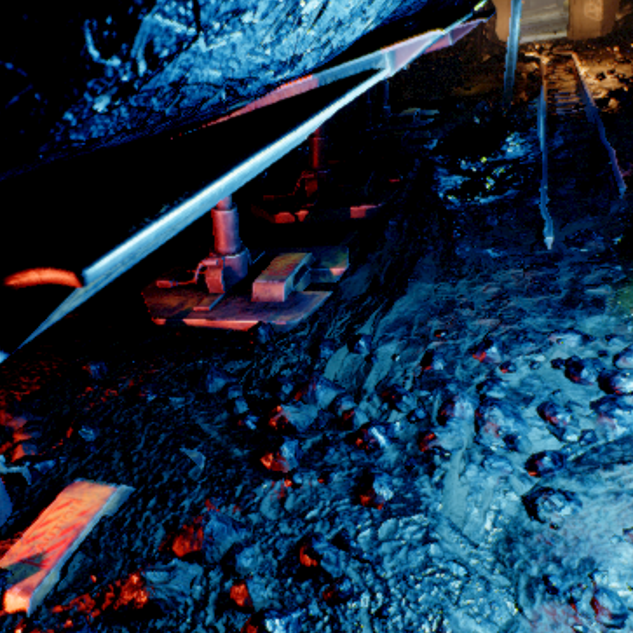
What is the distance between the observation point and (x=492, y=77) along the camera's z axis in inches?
668

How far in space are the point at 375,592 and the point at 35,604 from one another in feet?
5.32

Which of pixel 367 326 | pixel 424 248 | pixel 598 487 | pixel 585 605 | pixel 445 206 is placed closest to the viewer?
pixel 585 605

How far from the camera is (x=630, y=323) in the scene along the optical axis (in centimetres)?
443

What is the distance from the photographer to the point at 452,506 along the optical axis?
3.06m

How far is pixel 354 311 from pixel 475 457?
209cm

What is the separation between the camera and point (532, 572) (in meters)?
2.63

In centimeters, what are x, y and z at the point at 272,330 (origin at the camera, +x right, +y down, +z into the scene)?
(-39, 13, 494)

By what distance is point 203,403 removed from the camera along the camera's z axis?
13.5 feet

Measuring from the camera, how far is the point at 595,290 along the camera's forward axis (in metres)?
4.95

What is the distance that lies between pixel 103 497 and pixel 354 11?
2790mm

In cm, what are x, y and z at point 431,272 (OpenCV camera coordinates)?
(117, -44, 572)

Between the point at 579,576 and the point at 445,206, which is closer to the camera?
the point at 579,576

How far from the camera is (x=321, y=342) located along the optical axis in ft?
15.0

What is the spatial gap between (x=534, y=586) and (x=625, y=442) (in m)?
1.23

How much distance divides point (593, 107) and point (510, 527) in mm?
9605

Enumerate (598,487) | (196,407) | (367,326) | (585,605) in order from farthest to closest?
(367,326), (196,407), (598,487), (585,605)

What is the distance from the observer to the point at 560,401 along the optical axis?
12.3 ft

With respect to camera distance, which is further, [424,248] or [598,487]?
[424,248]

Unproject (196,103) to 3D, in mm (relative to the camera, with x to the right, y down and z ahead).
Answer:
(-225, -395, 1041)

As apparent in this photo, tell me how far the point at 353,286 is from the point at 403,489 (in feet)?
9.35

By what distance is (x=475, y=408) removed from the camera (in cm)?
368

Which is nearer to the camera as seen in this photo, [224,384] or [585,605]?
[585,605]
